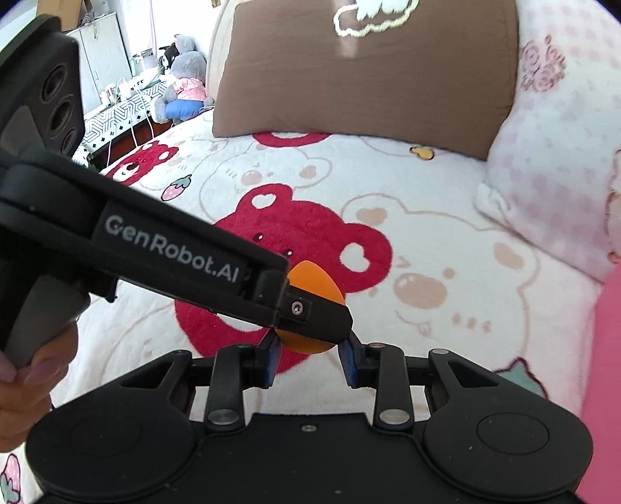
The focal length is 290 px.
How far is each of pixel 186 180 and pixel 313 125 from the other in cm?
25.4

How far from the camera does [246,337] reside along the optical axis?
0.795ft

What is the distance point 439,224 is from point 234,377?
27.0cm

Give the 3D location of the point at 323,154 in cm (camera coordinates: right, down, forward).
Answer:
(2.3, -17.7, 42.3)

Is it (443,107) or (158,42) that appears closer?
(443,107)

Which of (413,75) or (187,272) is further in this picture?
(413,75)

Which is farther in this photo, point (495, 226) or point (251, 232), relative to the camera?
point (251, 232)

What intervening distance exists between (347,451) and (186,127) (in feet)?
2.885

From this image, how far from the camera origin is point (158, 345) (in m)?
0.248

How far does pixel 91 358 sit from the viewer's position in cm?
24.0

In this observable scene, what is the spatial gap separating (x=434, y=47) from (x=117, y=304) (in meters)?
0.518

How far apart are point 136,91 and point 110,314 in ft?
4.092

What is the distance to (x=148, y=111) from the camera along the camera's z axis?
1.001m

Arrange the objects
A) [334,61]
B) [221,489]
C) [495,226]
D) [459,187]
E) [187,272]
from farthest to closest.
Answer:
[334,61], [459,187], [495,226], [187,272], [221,489]

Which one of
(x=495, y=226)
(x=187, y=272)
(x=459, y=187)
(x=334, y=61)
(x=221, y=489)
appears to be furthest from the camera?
(x=334, y=61)

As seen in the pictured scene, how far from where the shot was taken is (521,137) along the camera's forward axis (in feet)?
0.712

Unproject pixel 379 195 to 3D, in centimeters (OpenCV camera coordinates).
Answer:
(8.3, -8.7, 32.8)

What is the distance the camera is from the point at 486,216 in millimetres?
267

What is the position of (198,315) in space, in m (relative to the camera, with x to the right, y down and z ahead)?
(-0.109, 0.046, 0.268)

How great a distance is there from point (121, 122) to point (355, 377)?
136.9cm

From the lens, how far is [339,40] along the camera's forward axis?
1.096 feet

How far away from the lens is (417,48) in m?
0.276

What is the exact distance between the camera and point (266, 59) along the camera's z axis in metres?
0.436
